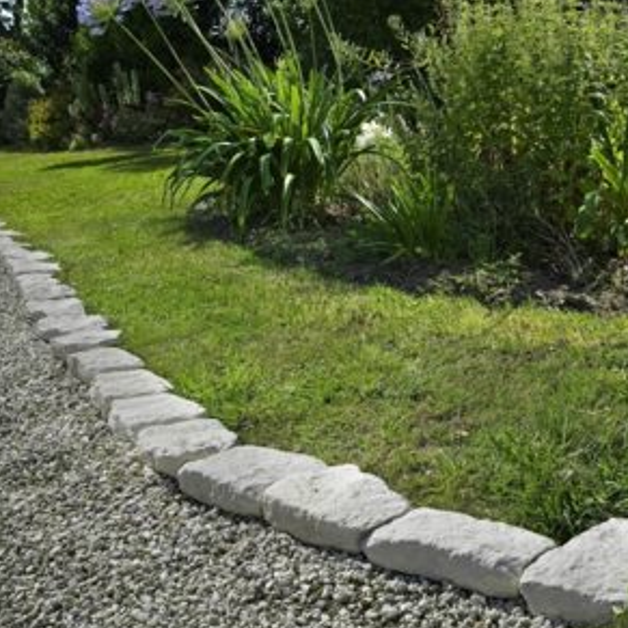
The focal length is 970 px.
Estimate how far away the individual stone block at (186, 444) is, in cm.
287.1
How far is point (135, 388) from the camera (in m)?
3.410
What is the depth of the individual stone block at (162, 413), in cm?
315.1
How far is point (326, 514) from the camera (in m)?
2.416
